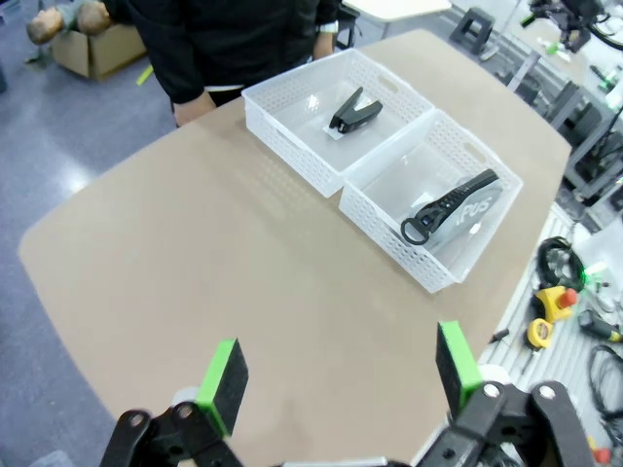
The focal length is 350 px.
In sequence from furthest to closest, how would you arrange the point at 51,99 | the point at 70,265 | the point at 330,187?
1. the point at 51,99
2. the point at 330,187
3. the point at 70,265

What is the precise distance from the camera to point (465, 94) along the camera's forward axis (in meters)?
0.801

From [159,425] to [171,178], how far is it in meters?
0.463

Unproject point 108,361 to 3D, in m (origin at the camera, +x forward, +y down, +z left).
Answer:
(0.361, 0.148, 0.248)

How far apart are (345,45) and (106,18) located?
1.617 metres

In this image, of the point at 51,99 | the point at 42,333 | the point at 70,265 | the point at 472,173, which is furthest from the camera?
the point at 51,99

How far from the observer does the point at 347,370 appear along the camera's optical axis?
0.423 metres

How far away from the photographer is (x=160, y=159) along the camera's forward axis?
515mm

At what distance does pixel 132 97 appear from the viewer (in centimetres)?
179.2

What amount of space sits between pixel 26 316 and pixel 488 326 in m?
1.609

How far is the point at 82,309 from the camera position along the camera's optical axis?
381 millimetres

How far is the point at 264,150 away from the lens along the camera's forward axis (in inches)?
22.21

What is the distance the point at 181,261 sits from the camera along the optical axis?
0.445 meters

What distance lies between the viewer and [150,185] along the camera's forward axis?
0.489 m

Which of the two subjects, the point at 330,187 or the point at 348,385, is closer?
the point at 348,385

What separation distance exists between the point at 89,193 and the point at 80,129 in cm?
160.2

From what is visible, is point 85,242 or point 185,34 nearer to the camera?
point 85,242

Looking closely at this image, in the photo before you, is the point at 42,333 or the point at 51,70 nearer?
the point at 42,333

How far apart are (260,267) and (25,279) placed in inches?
54.80

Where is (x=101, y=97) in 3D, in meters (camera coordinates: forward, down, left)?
(1.757, -0.861, 1.284)

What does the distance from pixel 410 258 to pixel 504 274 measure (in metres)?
0.210

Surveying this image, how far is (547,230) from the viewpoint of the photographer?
31.97 inches

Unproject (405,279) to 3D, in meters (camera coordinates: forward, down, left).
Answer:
(0.504, 0.059, -0.136)
